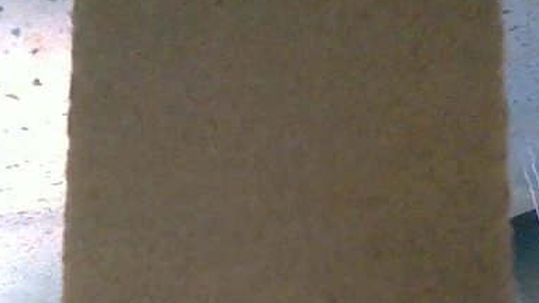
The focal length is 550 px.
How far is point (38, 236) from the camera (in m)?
0.240
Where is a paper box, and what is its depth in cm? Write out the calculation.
Location: (282, 243)
Endpoints: (65, 228), (508, 228)
Apparent span = 508 - 65 = 443 px
Real span ≈ 4.3 cm
Depth = focal length * real span / apparent span = 550 * 4.3 / 443 = 5.3 cm
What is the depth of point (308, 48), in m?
0.053
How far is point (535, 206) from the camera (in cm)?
67.0
